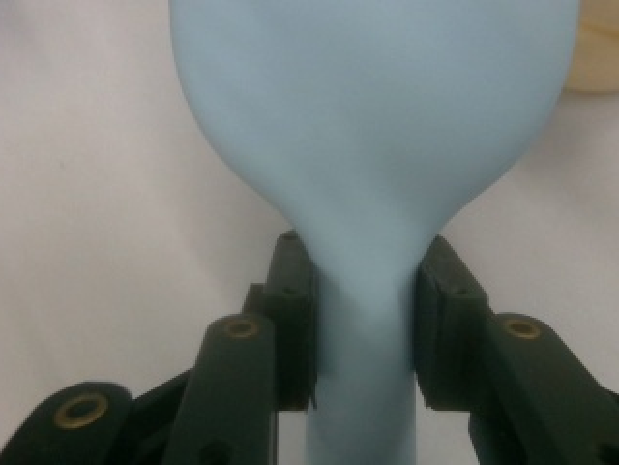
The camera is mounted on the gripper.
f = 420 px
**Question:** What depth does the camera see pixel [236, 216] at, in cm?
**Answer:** Maybe 17.1 cm.

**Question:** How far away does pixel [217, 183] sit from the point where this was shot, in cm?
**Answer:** 17.6 cm or so.

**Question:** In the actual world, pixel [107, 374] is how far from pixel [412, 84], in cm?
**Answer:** Somewhere around 14.8 cm.

